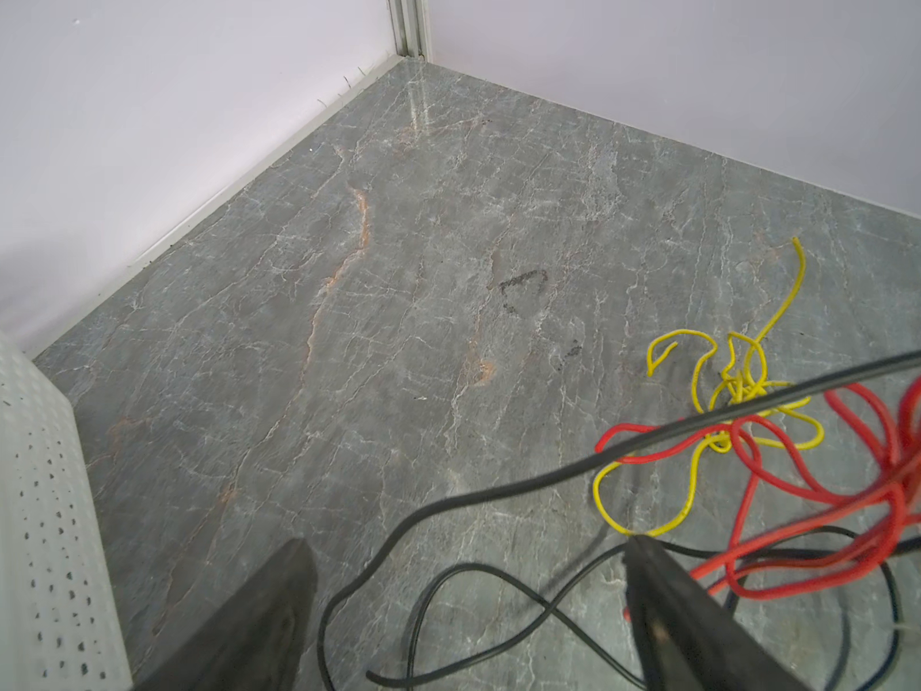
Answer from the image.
* **the white basket seen at (7, 596) alignment move from the tool axis (mm):** left: 163 / down: 52
* **depth at the white basket seen at (7, 596) (mm):** 140
